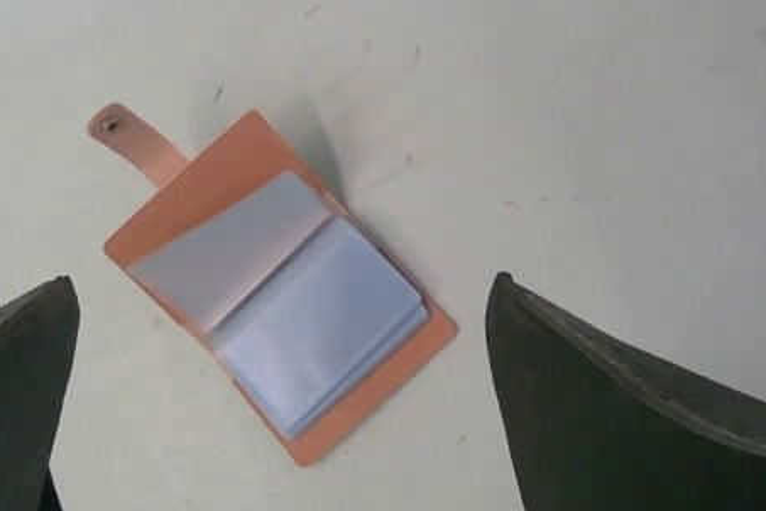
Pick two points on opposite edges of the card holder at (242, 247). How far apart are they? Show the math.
Physical size ≈ 19.5 cm
Opposite edges: (112, 105), (383, 400)
Apparent size = √((383 - 112)² + (400 - 105)²) = 401 px
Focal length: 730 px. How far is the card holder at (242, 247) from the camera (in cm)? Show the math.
Distance = focal length · physical size / apparent size = 730 · 19.5 / 401 = 35.5 cm
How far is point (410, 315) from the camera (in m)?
0.36
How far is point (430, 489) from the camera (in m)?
0.35
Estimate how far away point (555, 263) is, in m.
0.36
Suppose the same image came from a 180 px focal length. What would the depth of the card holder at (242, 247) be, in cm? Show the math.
Distance = focal length · physical size / apparent size = 180 · 19.5 / 401 = 8.8 cm
